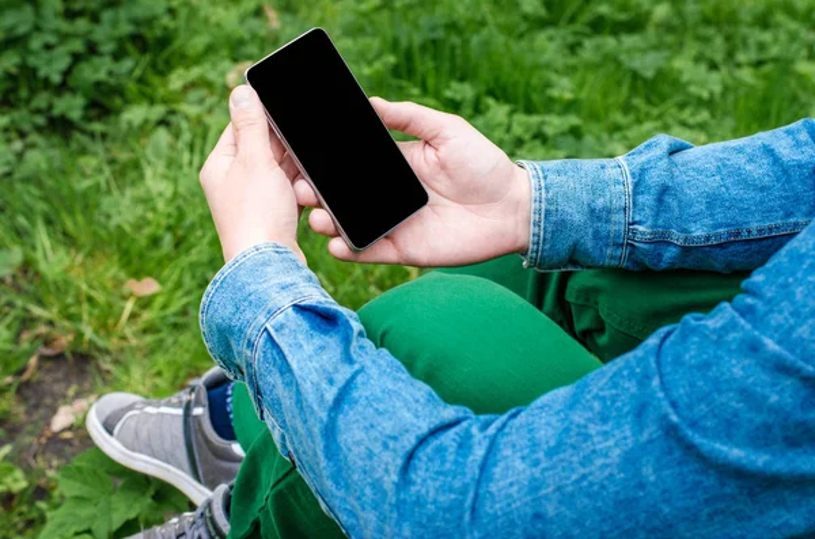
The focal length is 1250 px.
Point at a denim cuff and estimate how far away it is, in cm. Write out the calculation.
Location: (251, 303)
Edge pixels: (212, 357), (290, 250)
Size in the image = √((290 - 212)² + (357 - 250)²) = 132 px
Real size ≈ 8.8 cm
Depth = focal length × real size / size in the image = 1250 × 8.8 / 132 = 83.3 cm
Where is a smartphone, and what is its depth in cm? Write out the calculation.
Location: (337, 137)
Edge pixels: (280, 48), (391, 230)
Size in the image = √((391 - 280)² + (230 - 48)²) = 213 px
Real size ≈ 17.0 cm
Depth = focal length × real size / size in the image = 1250 × 17.0 / 213 = 99.8 cm
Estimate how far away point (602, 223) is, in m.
0.943
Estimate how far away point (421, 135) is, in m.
1.003
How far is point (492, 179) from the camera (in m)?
0.975
